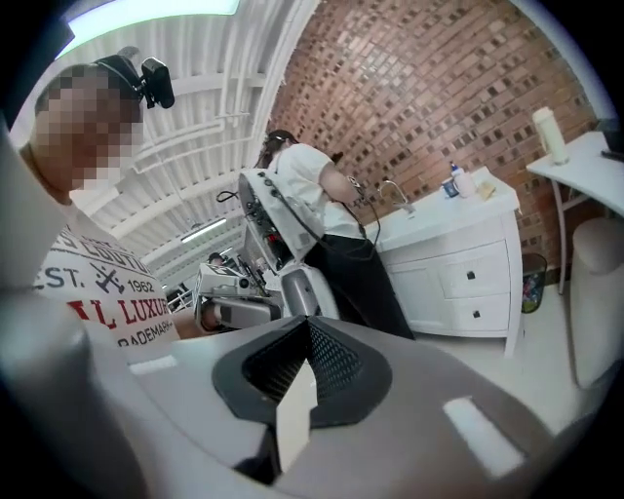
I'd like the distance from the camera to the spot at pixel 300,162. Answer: around 0.576 meters
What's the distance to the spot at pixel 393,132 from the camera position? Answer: around 0.758 meters
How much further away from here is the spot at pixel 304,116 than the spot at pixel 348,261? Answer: around 0.633 meters
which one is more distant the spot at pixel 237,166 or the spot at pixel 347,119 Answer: the spot at pixel 237,166
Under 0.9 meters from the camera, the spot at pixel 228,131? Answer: no
